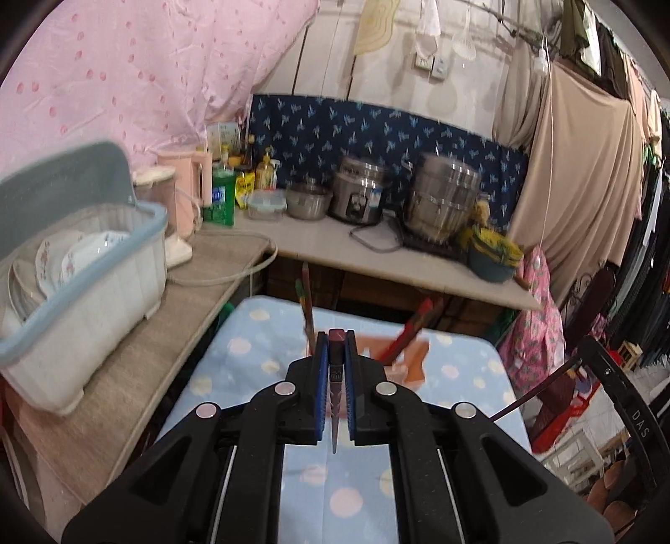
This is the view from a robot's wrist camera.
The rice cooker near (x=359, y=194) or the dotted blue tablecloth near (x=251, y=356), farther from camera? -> The rice cooker.
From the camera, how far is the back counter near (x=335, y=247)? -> 837 mm.
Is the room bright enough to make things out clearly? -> Yes, the room is well lit and most objects are easy to make out.
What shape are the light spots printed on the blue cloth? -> Round dots
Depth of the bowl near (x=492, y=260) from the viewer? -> 807 mm.
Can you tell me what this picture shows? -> A gripper points toward a cloth-covered table in a cramped home kitchen, with cooking pots on a counter behind, a dish rack on the left and hanging clothes on the right.
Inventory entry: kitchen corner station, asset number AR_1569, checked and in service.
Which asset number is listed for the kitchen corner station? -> AR_1569
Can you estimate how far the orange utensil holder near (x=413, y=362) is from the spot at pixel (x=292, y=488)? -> 273 mm.
